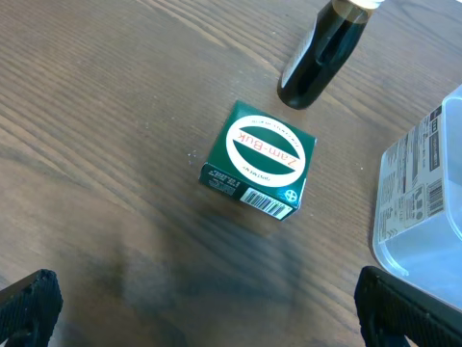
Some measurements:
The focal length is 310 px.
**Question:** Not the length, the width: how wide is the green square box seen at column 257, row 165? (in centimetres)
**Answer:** It measures about 6.3 centimetres.

